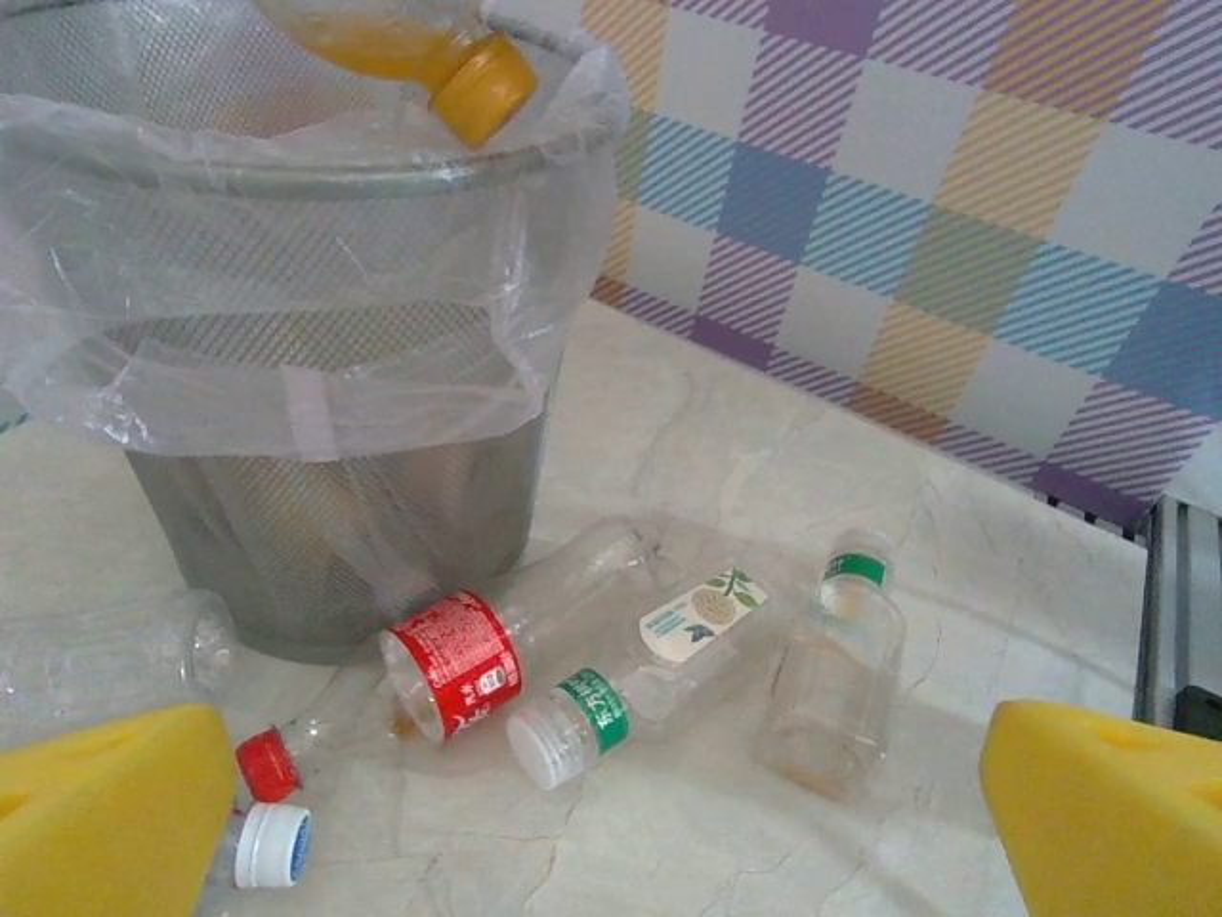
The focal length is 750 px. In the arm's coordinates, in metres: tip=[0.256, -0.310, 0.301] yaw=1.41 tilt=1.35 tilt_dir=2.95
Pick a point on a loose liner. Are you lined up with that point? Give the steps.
Loose liner: pixel (287, 287)
Going straight down, the gripper lands: below the image
Offset right in the image ≈ -0.094 m
Offset up in the image ≈ 0.165 m
Image right, in the arm's axes = (cos(yaw), sin(yaw)) = (cos(1.41), sin(1.41)) = (0.160, 0.987)
Image up, in the arm's axes = (-sin(yaw), cos(yaw)) = (-0.987, 0.160)
Move = offset right · image right + offset up · image up = -0.094 · (0.160, 0.987) + 0.165 · (-0.987, 0.160) = (-0.178, -0.066) m
Goal = tip + move = (0.256, -0.310) + (-0.178, -0.066) = (0.078, -0.376) m
Length of the move = √((-0.178)² + (-0.066)²) = 0.190 m
Lined up (within 0.02 m)? 0.190 ≥ 0.02, so no
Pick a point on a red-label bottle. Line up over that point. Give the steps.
Red-label bottle: pixel (457, 660)
Going straight down, the gripper lands: below the image
Offset right in the image ≈ -0.041 m
Offset up in the image ≈ 0.167 m
Image right, in the arm's axes = (cos(yaw), sin(yaw)) = (cos(1.41), sin(1.41)) = (0.160, 0.987)
Image up, in the arm's axes = (-sin(yaw), cos(yaw)) = (-0.987, 0.160)
Move = offset right · image right + offset up · image up = -0.041 · (0.160, 0.987) + 0.167 · (-0.987, 0.160) = (-0.171, -0.014) m
Goal = tip + move = (0.256, -0.310) + (-0.171, -0.014) = (0.085, -0.324) m
Length of the move = √((-0.171)² + (-0.014)²) = 0.172 m
Lined up before the move (within 0.02 m)? 0.172 ≥ 0.02, so no
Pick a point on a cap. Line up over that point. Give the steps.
Cap: pixel (478, 81)
Going straight down, the gripper lands: below the image
Offset right in the image ≈ -0.039 m
Offset up in the image ≈ 0.188 m
Image right, in the arm's axes = (cos(yaw), sin(yaw)) = (cos(1.41), sin(1.41)) = (0.160, 0.987)
Image up, in the arm's axes = (-sin(yaw), cos(yaw)) = (-0.987, 0.160)
Move = offset right · image right + offset up · image up = -0.039 · (0.160, 0.987) + 0.188 · (-0.987, 0.160) = (-0.192, -0.008) m
Goal = tip + move = (0.256, -0.310) + (-0.192, -0.008) = (0.064, -0.318) m
Length of the move = √((-0.192)² + (-0.008)²) = 0.192 m
Lined up before the move (within 0.02 m)? 0.192 ≥ 0.02, so no
